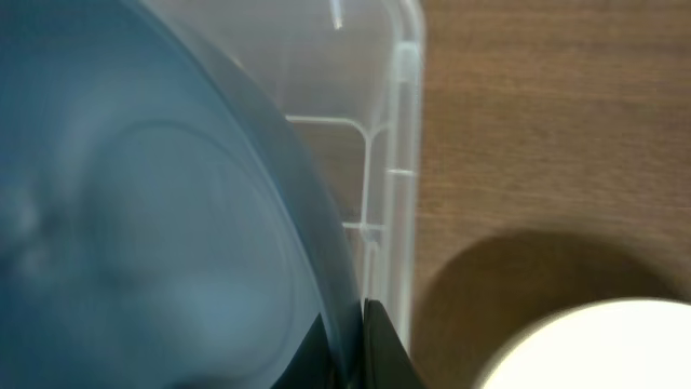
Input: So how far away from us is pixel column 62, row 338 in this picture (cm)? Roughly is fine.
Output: around 14 cm
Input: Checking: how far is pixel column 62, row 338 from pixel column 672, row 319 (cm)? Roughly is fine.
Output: around 30 cm
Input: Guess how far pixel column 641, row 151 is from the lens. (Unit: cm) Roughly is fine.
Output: around 24 cm
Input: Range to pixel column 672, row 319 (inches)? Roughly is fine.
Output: around 7 in
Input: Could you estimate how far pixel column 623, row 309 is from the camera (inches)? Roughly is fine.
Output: around 7 in
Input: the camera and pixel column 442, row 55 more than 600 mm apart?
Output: no
